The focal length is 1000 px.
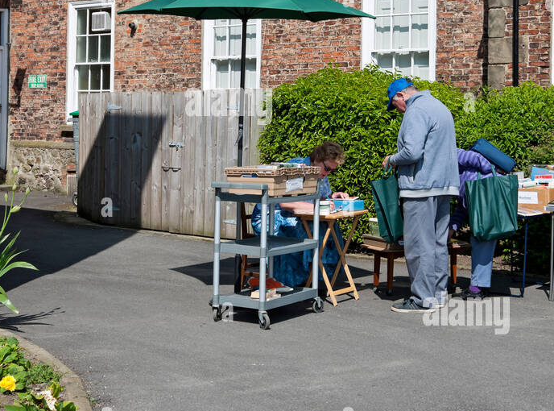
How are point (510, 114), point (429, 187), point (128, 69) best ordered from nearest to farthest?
point (429, 187)
point (510, 114)
point (128, 69)

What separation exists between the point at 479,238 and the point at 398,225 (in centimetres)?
75

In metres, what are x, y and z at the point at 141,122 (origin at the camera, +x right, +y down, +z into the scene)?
(-1.96, -1.20, 14.41)

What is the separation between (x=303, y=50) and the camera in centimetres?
1535

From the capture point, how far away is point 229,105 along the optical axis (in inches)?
536

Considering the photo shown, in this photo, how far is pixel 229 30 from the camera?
16315mm

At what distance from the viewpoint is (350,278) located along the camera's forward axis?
958 centimetres

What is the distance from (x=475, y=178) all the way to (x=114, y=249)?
16.7ft

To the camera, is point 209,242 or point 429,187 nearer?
point 429,187

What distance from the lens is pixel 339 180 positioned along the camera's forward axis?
40.3ft

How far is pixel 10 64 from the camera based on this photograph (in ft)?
65.0

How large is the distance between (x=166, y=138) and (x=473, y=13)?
457 centimetres

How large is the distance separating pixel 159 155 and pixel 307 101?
2.71 metres

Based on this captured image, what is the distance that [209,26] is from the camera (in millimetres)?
16543

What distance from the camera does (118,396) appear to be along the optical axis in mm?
6279

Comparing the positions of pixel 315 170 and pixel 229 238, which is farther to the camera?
pixel 229 238

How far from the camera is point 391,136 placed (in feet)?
39.0

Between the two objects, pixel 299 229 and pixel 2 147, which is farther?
pixel 2 147

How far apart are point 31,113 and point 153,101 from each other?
6075mm

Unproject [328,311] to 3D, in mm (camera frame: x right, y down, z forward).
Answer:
(462, 959, 9246)

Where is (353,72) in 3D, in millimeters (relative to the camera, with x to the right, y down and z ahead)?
(980, -1708, 12909)

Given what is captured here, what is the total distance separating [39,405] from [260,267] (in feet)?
10.7

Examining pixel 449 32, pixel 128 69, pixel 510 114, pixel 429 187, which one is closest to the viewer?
pixel 429 187
